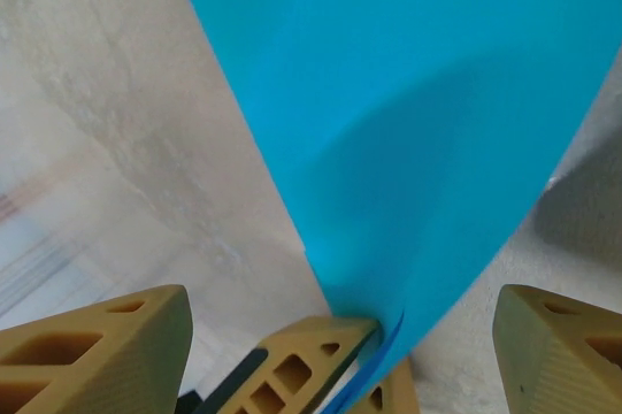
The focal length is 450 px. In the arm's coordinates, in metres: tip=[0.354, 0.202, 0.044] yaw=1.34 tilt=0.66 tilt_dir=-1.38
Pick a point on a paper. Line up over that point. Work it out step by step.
Paper: at (415, 84)
Going straight down, the gripper lands at: (415, 212)
Error right in the image ≈ -0.004 m
Error up in the image ≈ 0.037 m
Image right, in the arm's axes = (cos(yaw), sin(yaw)) = (cos(1.34), sin(1.34)) = (0.229, 0.973)
Image up, in the arm's axes = (-sin(yaw), cos(yaw)) = (-0.973, 0.229)
Move = error right × image right + error up × image up = -0.004 × (0.229, 0.973) + 0.037 × (-0.973, 0.229) = (-0.037, 0.005) m
Goal = tip + move = (0.354, 0.202) + (-0.037, 0.005) = (0.317, 0.207) m
Distance to move = √((-0.037)² + 0.005²) = 0.037 m
Lined up before moving (within 0.02 m)? 0.037 ≥ 0.02, so no
